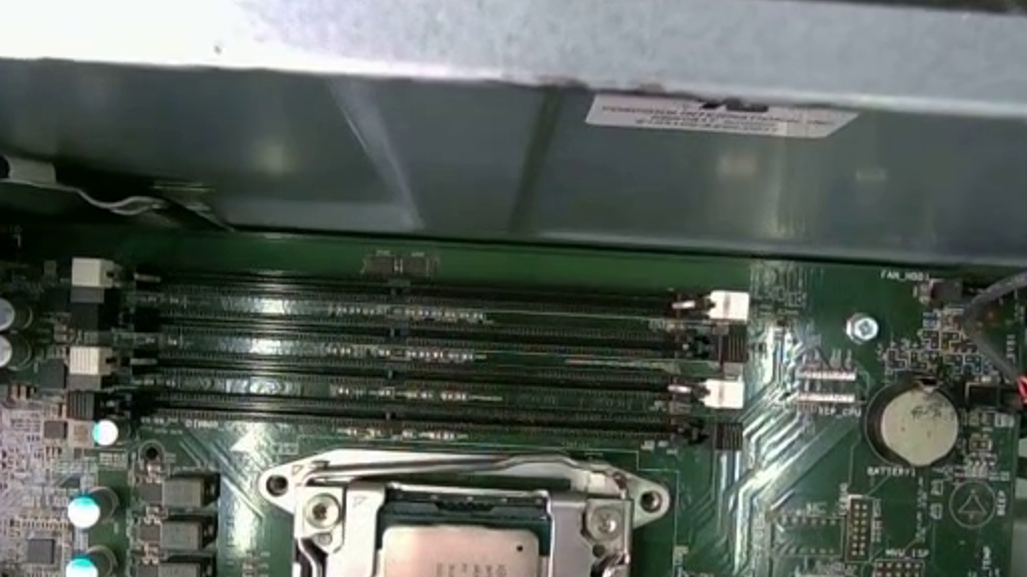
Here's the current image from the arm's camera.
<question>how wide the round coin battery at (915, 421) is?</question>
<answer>2.4 cm</answer>
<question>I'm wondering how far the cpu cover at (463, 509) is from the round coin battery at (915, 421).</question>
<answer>11.6 cm</answer>
